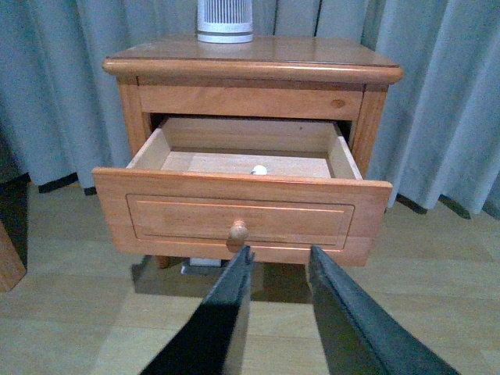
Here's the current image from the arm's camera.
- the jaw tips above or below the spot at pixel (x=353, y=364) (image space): above
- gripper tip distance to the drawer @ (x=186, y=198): 31.0cm
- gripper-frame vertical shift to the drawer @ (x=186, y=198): down by 13.7cm
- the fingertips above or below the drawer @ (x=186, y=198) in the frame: below
